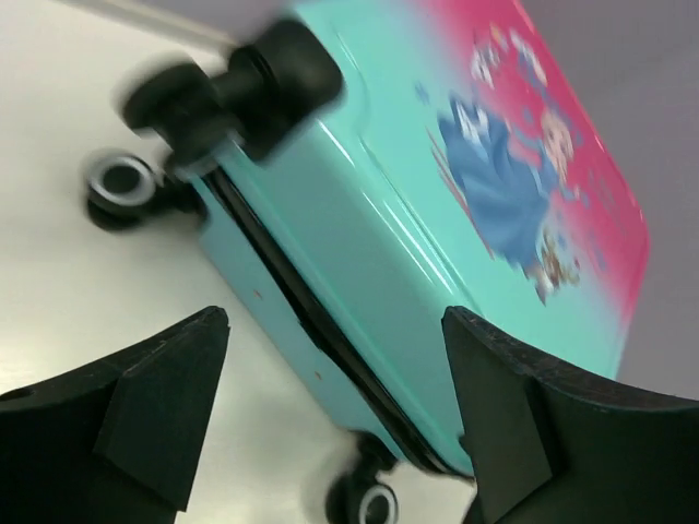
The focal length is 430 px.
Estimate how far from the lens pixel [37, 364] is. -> 327 millimeters
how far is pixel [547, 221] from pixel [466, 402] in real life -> 283 millimeters
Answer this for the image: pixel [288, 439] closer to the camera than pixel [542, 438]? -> no
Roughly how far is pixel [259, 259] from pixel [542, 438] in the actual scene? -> 290 millimeters
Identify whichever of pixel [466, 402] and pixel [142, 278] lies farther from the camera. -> pixel [142, 278]
